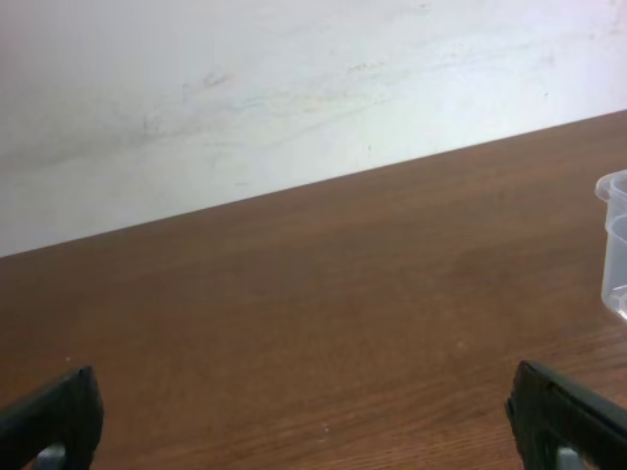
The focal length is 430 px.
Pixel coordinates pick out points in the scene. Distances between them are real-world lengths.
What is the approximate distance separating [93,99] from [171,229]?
198 mm

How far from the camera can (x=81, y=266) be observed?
55.7 cm

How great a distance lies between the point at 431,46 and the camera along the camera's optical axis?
566mm

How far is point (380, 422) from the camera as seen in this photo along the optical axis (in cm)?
27.4

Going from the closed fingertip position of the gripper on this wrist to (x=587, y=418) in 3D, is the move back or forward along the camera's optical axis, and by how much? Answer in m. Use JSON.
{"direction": "back", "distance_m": 0.025}

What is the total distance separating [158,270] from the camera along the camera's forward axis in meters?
0.504

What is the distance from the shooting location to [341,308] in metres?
0.380

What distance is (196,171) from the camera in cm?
61.4

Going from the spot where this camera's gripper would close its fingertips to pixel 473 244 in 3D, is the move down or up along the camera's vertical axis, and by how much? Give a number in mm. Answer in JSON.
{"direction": "up", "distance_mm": 24}

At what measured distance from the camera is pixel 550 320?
318 mm

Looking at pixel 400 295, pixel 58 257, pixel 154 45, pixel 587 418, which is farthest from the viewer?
pixel 58 257

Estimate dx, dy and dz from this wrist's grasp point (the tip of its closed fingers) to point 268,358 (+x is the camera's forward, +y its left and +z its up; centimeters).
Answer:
(24.9, 3.5, -6.6)

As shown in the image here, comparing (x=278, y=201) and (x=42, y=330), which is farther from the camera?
(x=278, y=201)

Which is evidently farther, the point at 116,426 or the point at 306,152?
the point at 306,152

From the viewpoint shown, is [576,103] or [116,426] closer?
[116,426]

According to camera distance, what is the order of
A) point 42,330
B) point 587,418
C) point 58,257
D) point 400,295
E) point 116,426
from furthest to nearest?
point 58,257 → point 42,330 → point 400,295 → point 116,426 → point 587,418

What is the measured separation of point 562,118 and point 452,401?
0.539 metres

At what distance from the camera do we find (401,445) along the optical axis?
10.12 inches

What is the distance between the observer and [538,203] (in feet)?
1.516

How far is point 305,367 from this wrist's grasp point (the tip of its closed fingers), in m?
0.243

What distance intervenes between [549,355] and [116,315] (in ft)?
1.308

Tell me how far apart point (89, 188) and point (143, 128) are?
0.408ft

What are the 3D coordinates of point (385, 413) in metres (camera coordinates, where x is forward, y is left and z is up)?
(0.279, -0.048, -0.117)

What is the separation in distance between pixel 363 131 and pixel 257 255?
252 millimetres

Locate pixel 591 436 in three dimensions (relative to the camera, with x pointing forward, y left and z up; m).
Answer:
(0.069, -0.046, -0.033)

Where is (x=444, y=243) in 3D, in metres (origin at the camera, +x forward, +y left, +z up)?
(0.435, -0.134, -0.009)

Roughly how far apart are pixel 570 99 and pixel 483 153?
161 millimetres
